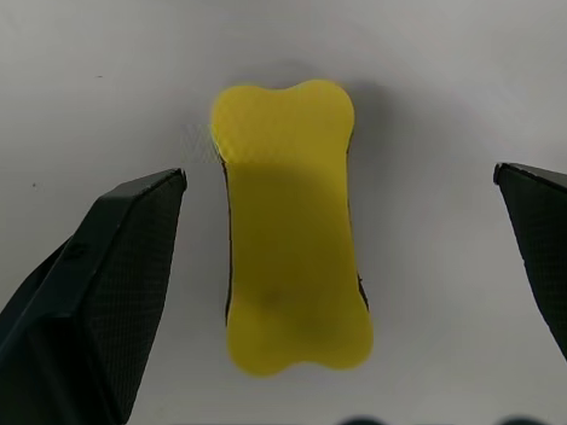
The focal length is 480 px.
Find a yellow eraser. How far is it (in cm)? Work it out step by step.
Position in the image: (298, 301)
Endpoints: (280, 90), (302, 361)
Span in pixels = √((302 - 280)² + (361 - 90)²) = 272 px
Physical span ≈ 6.7 cm
Depth = focal length · physical span / span in pixels = 480 · 6.7 / 272 = 11.8 cm
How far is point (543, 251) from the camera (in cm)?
8.6
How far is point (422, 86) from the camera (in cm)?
14.4
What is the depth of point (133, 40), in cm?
14.1
